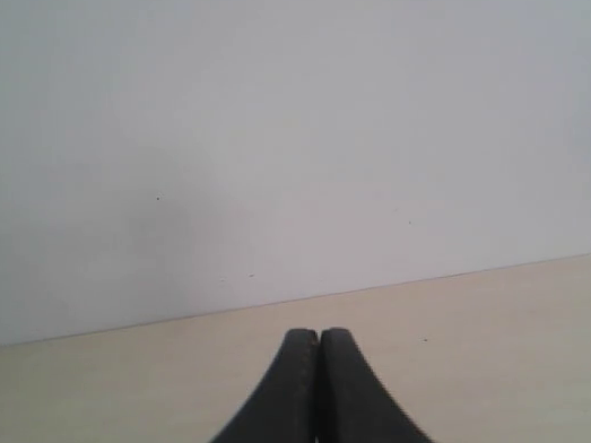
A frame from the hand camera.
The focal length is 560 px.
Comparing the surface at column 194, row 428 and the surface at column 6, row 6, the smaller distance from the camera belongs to the surface at column 194, row 428.
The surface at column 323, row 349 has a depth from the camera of 10 centimeters.
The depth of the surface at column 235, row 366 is 59 centimeters.
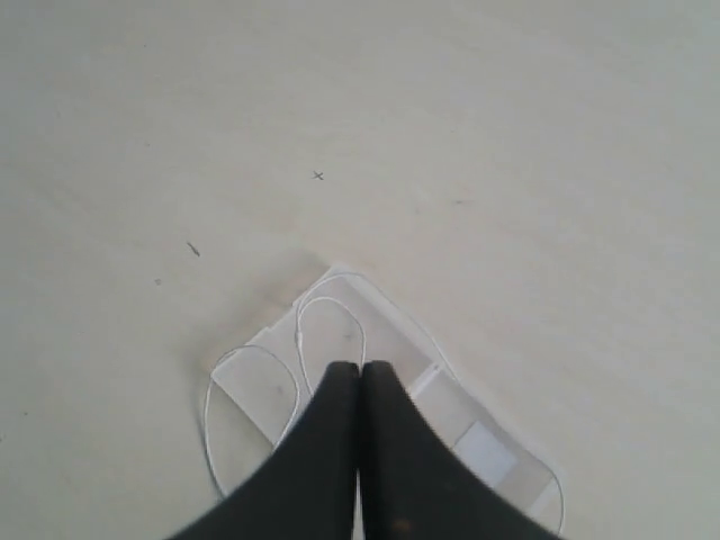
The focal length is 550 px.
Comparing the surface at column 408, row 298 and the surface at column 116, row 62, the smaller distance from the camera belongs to the surface at column 408, row 298.
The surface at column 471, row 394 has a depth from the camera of 35 centimeters.
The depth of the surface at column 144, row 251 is 39 centimeters.
